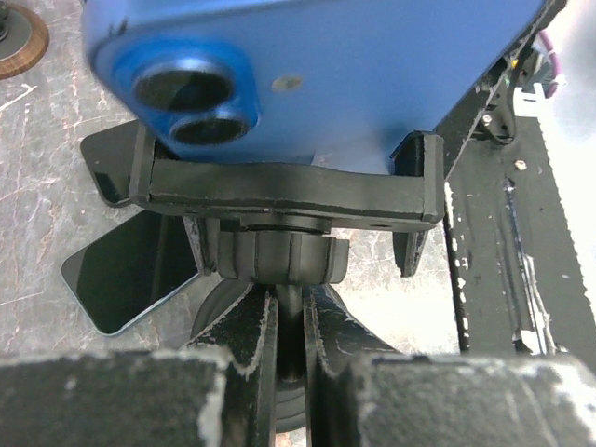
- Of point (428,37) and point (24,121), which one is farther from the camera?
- point (24,121)
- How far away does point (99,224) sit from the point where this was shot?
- about 31.6 cm
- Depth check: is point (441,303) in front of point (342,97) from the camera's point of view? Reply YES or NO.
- NO
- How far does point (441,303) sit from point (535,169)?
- about 17.3 cm
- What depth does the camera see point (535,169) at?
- about 38.2 cm
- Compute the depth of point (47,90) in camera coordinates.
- about 36.1 cm
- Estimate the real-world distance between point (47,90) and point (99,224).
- about 14.6 cm
